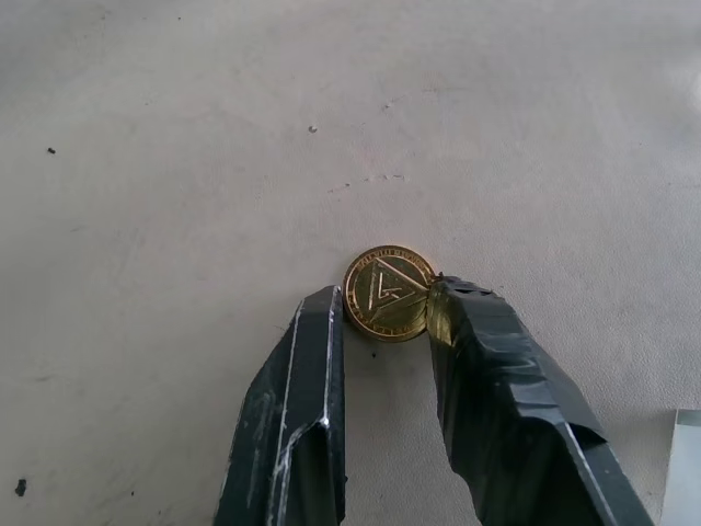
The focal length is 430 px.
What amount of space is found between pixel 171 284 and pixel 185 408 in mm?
32

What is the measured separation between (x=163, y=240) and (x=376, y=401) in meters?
0.070

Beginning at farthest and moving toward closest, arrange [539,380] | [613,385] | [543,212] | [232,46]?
[232,46]
[543,212]
[613,385]
[539,380]

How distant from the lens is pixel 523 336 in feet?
0.226

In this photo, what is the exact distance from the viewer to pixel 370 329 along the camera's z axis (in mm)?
99

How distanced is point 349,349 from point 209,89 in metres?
0.094

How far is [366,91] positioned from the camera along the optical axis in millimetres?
136

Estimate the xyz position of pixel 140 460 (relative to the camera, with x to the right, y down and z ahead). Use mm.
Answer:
(-44, 42, 93)

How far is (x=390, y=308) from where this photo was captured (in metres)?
0.100

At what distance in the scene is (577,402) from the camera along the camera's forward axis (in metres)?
0.060

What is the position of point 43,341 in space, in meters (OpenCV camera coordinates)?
(-0.074, 0.019, 0.105)

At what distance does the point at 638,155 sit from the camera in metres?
0.126

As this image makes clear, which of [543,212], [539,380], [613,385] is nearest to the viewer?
[539,380]

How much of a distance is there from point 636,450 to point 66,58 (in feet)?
0.641

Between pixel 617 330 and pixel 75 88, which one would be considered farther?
pixel 75 88

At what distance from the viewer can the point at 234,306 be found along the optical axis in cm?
11.0

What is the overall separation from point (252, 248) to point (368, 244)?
3.1cm

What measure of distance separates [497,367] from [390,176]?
0.073 meters

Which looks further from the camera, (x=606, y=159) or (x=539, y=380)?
(x=606, y=159)

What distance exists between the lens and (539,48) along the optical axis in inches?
5.59

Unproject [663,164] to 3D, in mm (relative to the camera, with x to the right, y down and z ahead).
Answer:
(92, -29, 124)

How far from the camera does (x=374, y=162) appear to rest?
126 mm

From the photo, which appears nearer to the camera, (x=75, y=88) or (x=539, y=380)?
(x=539, y=380)
